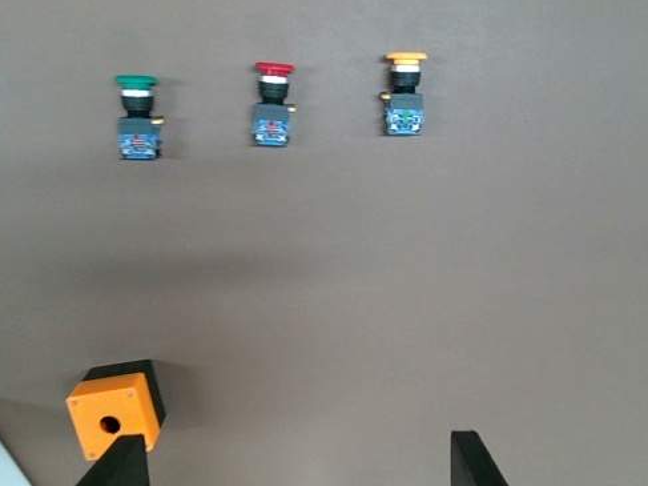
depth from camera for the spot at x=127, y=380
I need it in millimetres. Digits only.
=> 545
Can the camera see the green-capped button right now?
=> yes
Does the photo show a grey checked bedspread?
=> no
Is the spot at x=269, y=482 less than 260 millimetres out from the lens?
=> no
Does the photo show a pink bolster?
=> no
